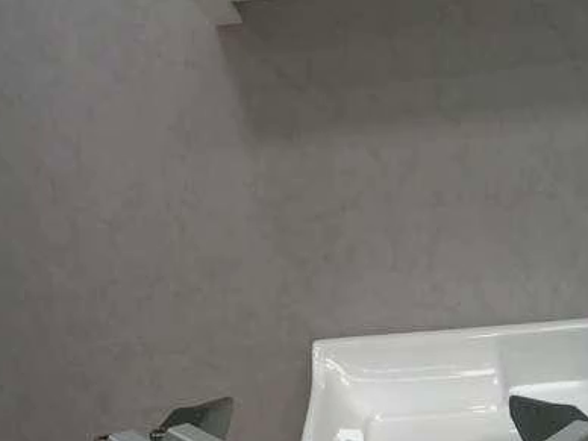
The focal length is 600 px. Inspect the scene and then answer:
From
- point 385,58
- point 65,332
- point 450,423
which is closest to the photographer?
point 450,423

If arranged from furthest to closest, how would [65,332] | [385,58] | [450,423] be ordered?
[65,332] > [385,58] > [450,423]

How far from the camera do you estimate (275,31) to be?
2.198ft

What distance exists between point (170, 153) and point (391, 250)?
0.898ft

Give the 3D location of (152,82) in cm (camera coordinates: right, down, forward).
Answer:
(-15.5, -15.1, 69.0)

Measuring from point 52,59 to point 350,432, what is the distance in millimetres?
521

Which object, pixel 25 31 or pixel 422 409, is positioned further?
pixel 25 31

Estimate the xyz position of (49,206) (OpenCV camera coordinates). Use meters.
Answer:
(-0.282, -0.014, 0.718)

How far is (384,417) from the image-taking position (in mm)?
619

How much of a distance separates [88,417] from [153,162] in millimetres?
326

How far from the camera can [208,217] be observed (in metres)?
0.699

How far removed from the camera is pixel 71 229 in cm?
71.8

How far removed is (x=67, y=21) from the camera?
69.4cm

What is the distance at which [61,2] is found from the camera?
692 millimetres

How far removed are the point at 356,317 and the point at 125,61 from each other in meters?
0.387

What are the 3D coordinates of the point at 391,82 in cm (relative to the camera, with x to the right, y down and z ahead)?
(10.8, -15.0, 66.3)

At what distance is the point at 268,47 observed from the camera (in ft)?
2.206

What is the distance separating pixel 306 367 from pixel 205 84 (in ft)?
1.132

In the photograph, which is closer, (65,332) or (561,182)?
(561,182)

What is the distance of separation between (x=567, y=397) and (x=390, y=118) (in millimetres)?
365

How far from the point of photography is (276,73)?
67.4 centimetres

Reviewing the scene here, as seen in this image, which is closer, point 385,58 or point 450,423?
point 450,423

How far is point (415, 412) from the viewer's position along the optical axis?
618mm
